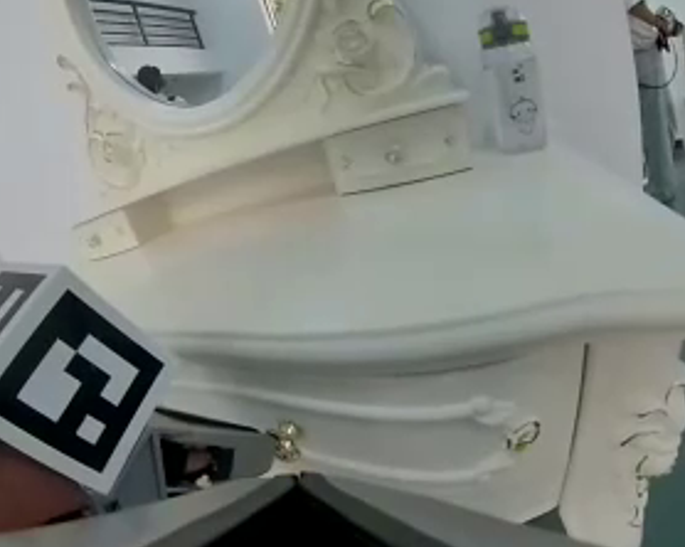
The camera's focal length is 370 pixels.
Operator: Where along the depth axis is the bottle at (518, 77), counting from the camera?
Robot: 41 centimeters
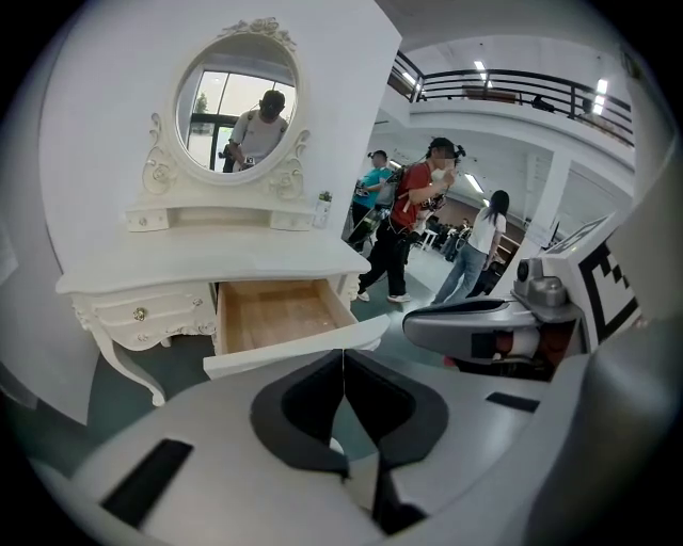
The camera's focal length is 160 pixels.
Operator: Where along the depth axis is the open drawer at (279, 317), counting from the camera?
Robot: 42 centimeters
